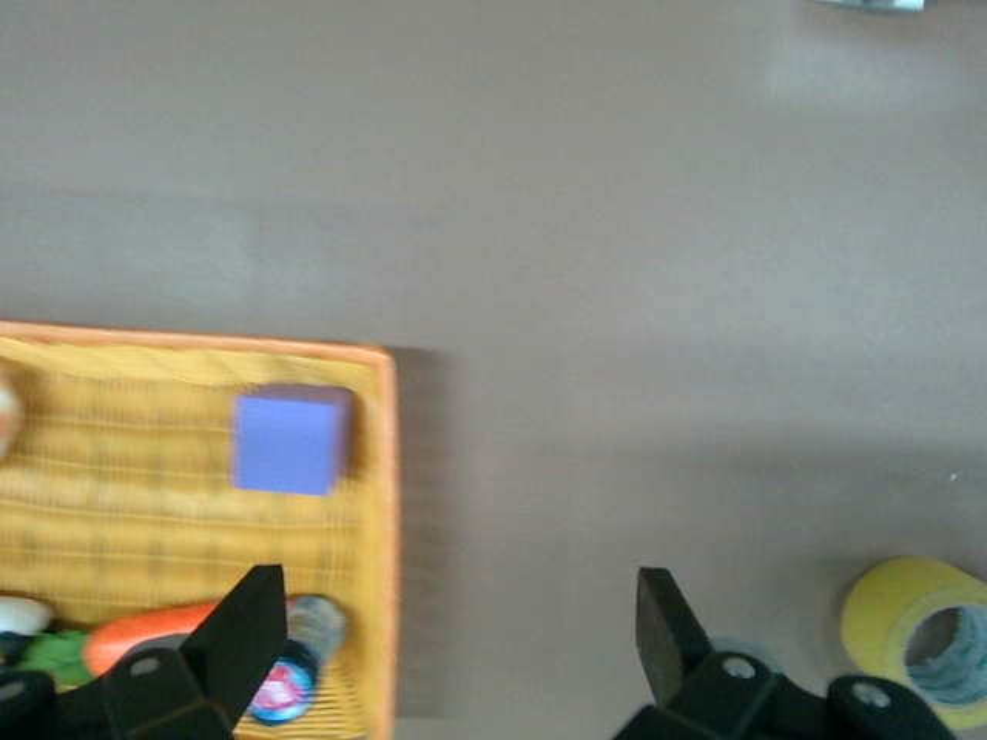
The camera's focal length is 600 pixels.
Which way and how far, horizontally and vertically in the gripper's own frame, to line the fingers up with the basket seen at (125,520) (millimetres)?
268 millimetres to the left and 69 millimetres down
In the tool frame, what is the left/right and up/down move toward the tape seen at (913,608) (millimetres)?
297 millimetres to the right and 119 millimetres down
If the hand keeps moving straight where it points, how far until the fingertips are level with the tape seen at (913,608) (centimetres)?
about 24 centimetres
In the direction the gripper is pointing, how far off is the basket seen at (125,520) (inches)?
about 11 inches
